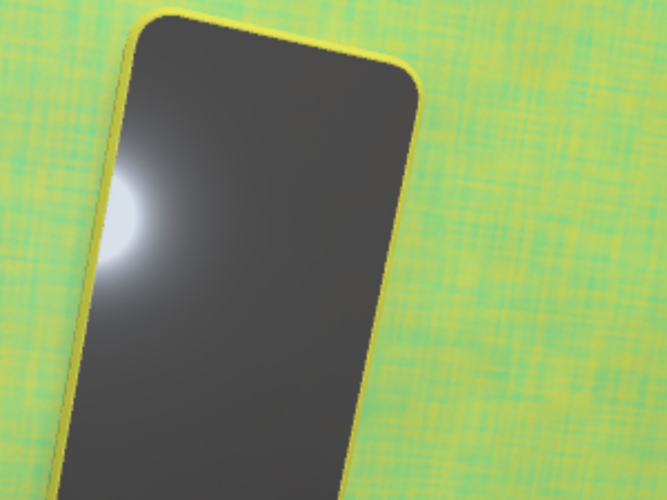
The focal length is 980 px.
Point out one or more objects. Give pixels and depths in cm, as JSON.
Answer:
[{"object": "phone", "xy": [232, 307], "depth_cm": 21.9}]

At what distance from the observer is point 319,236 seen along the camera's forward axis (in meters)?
0.224

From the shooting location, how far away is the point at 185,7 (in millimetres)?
220

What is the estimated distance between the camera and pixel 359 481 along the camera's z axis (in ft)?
0.786

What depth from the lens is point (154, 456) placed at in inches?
8.53

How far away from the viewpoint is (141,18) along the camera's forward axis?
21.1 centimetres
